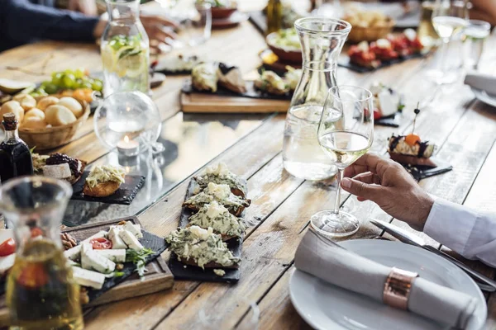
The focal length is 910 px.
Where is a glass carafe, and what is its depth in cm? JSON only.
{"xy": [312, 96], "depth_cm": 152.6}
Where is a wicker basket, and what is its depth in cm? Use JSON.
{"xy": [54, 133], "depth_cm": 156.9}
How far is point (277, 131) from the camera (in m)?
1.735
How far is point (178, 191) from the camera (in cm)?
147.0
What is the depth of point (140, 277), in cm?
121.9
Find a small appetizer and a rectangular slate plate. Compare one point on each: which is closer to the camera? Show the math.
Small appetizer: pixel (201, 248), depth ~ 126.2 cm
Rectangular slate plate: pixel (231, 93), depth ~ 185.5 cm
Depths: 126.2 < 185.5
Closer: small appetizer
